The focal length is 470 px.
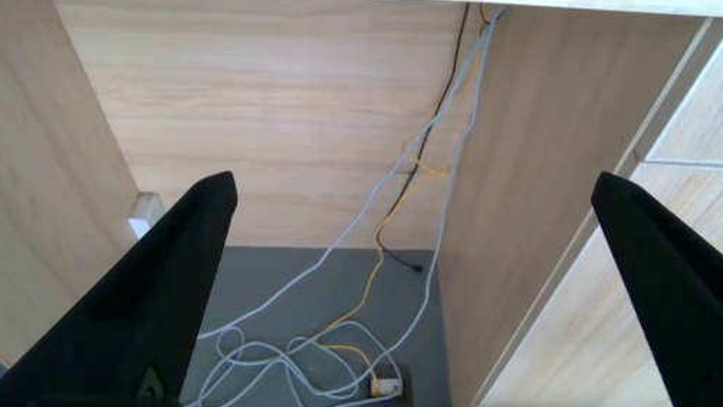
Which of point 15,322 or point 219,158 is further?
point 219,158

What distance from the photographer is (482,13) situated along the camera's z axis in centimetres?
82.0

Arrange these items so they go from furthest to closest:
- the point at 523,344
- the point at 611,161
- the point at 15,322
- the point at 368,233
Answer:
the point at 368,233 → the point at 15,322 → the point at 523,344 → the point at 611,161

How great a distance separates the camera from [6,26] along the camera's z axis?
75.8cm

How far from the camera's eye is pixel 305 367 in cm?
114.9

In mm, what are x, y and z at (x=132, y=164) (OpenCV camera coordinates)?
(-516, -87, 1142)

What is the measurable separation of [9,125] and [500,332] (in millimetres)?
812

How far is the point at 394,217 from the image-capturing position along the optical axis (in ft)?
4.090

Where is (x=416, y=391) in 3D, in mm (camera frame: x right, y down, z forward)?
(129, 433, 1116)

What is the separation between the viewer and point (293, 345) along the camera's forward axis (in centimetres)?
117.8

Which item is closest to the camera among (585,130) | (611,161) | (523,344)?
(611,161)

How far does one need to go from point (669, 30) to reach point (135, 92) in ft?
3.040

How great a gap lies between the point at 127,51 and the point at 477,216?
2.369 feet

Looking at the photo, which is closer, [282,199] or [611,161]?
[611,161]

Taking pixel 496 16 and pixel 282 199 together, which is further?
pixel 282 199

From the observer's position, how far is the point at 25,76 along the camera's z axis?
2.613ft

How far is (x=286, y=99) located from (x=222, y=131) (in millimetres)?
170

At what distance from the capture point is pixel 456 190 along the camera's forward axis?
1100mm

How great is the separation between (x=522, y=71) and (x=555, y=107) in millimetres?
132

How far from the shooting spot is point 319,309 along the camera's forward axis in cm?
123.6

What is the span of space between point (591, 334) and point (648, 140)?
12.94 inches

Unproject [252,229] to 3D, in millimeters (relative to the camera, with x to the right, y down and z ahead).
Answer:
(-283, 70, 1308)

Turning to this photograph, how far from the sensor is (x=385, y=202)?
1.205m
